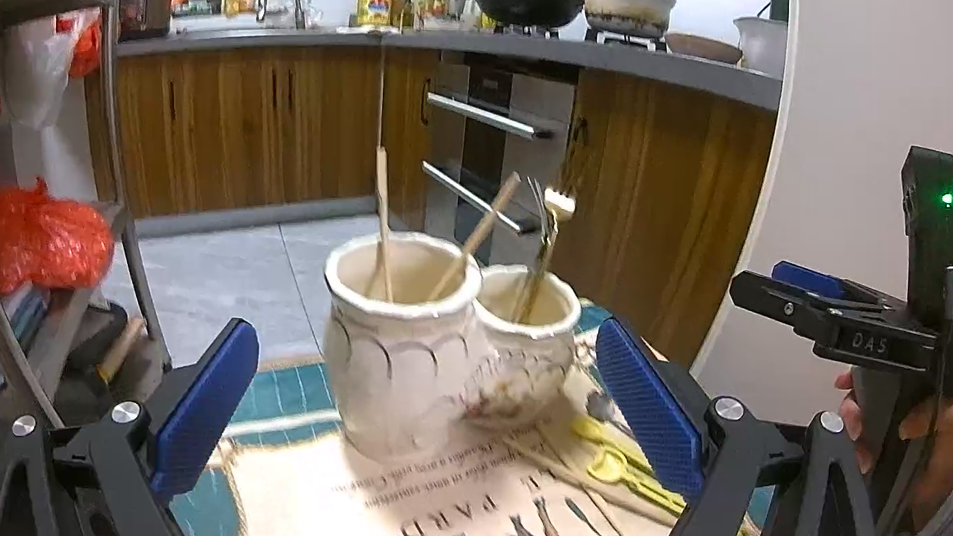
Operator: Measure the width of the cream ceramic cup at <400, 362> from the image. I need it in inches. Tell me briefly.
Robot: The span of the cream ceramic cup at <400, 362> from edge to edge is 3.5in.
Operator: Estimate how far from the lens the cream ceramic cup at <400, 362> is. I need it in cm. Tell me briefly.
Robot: The cream ceramic cup at <400, 362> has a depth from the camera of 20.0cm.
